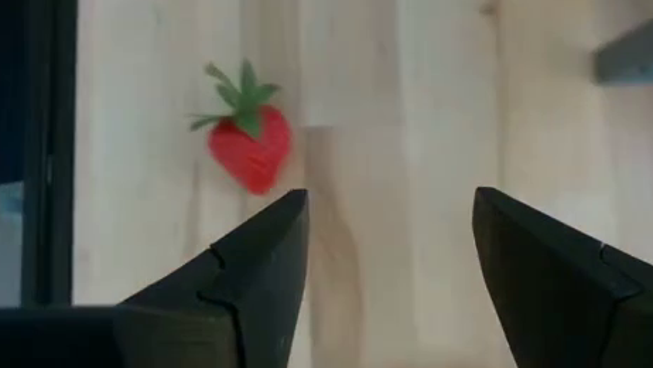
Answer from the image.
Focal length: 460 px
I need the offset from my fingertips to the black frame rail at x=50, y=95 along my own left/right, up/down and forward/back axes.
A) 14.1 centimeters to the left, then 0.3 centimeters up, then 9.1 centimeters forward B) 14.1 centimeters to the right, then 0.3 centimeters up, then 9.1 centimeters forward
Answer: A
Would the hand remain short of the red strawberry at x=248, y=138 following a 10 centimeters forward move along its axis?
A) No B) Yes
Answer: A
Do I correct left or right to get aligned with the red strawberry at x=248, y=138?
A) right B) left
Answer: B
